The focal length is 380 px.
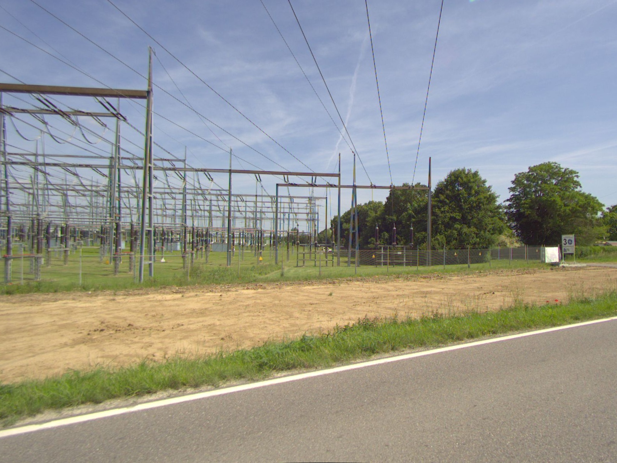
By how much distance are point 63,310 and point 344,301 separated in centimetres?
884

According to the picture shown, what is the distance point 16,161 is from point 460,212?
6883cm

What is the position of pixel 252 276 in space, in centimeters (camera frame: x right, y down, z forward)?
(-322, 251, 2208)

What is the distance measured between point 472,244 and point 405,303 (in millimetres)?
40755

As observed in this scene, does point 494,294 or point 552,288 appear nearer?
point 494,294

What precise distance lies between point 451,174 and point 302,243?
82.8ft

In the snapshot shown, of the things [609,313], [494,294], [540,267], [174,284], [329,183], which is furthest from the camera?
[329,183]

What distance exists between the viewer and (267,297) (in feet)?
45.7

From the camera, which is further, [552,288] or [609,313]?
[552,288]

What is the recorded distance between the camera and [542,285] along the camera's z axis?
16.9 m

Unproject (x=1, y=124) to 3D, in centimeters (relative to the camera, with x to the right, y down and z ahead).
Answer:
(-4854, -1623, 6282)

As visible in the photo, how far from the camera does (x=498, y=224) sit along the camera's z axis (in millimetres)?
50634

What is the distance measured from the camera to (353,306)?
11.4m

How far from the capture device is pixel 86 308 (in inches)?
481

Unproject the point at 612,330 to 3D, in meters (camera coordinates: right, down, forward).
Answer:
(5.14, 1.61, 6.16)

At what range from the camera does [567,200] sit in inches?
2193

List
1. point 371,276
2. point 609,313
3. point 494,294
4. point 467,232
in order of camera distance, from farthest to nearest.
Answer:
point 467,232 > point 371,276 > point 494,294 > point 609,313

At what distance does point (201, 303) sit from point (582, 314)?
10.6m

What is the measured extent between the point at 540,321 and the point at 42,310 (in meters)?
13.8

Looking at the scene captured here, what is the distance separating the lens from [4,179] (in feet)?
207

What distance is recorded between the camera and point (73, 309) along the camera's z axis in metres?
12.2

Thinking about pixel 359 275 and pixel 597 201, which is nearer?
pixel 359 275

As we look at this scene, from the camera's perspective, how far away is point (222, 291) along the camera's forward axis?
55.4ft
